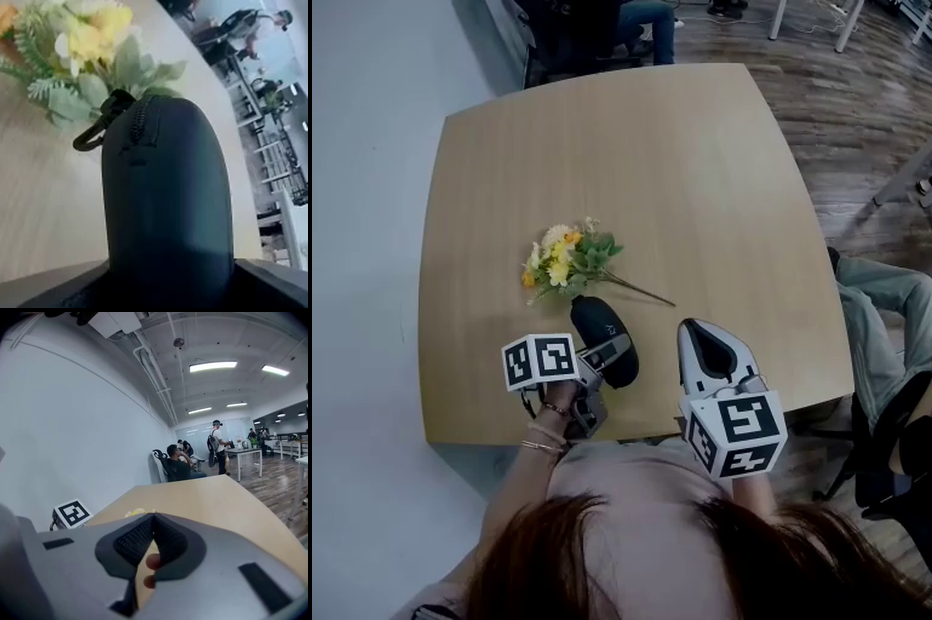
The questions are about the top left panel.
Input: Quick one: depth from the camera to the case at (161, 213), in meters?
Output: 0.083 m
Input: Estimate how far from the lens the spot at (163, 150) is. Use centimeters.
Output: 8.8 cm
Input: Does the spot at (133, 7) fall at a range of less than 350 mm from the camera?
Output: no
